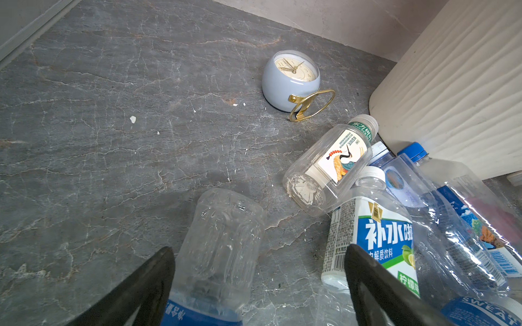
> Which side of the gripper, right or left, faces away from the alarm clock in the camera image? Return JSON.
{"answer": "left"}
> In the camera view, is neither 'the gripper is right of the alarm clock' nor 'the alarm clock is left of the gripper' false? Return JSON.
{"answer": "no"}
